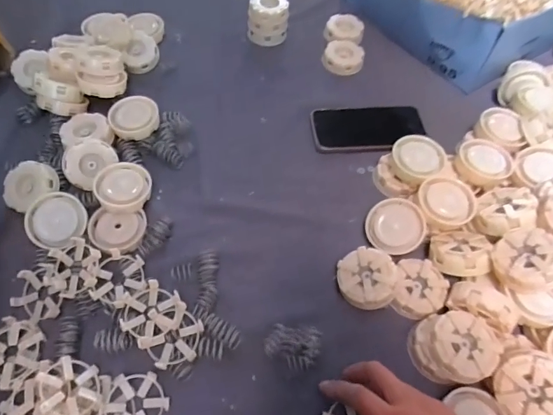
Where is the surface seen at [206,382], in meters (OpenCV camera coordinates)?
(-0.073, 0.181, 0.414)

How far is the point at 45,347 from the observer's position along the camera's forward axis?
424 mm

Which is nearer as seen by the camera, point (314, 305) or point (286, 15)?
point (314, 305)

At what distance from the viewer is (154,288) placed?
0.435 metres

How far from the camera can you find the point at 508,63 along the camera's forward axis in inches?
26.44

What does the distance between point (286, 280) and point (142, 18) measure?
0.521 metres

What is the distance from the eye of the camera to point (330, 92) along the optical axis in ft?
2.158

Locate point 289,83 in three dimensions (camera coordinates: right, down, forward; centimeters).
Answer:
(2.1, -20.0, 65.5)

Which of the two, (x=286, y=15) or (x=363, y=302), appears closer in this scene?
(x=363, y=302)

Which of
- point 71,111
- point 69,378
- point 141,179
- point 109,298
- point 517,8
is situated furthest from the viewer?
point 517,8

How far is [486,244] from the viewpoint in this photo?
475 mm

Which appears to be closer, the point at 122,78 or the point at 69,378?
the point at 69,378

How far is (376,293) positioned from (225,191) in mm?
227

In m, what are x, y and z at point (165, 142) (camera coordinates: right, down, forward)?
(-0.153, -0.089, 0.550)

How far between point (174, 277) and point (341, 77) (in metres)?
0.432

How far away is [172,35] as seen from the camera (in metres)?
0.715

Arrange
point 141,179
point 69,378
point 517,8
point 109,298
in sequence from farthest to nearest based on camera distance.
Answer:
point 517,8, point 141,179, point 109,298, point 69,378

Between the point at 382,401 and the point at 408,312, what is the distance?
134 millimetres

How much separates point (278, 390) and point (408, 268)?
0.200 meters

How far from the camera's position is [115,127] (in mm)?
541

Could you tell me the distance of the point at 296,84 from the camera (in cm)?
65.5

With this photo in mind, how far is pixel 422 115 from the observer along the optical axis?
0.643 metres

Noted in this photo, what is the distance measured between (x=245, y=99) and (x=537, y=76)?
0.439 metres
